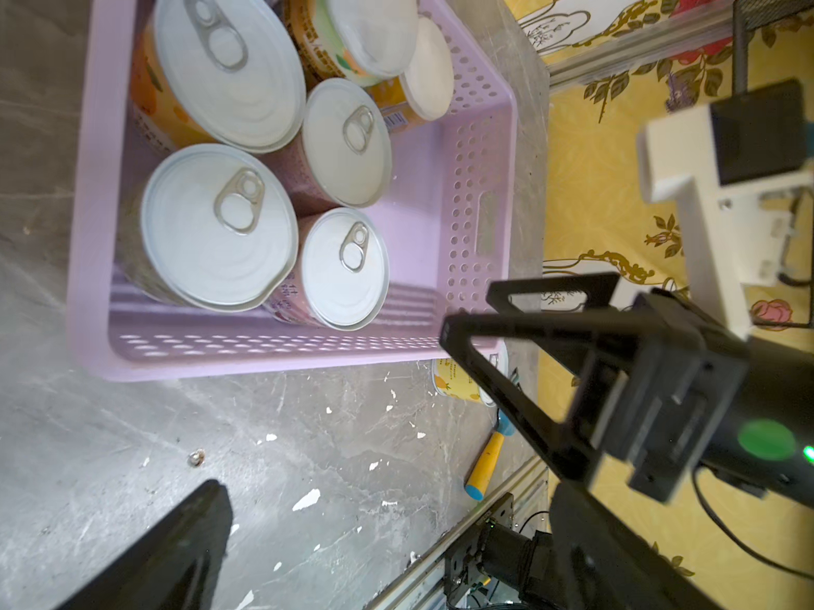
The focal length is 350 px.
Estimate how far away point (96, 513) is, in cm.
18.6
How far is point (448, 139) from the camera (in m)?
0.412
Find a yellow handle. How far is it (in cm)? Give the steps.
Location: (478, 482)
Opposite edges: (472, 497), (498, 432)
Span in pixels = sqrt((498 - 472)**2 + (497 - 432)**2) = 70 px
True span ~ 10.1 cm
Distance = focal length * true span / span in pixels = 350 * 10.1 / 70 = 50.5 cm
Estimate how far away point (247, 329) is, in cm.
23.9
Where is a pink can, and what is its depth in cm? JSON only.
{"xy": [332, 291], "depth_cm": 22.2}
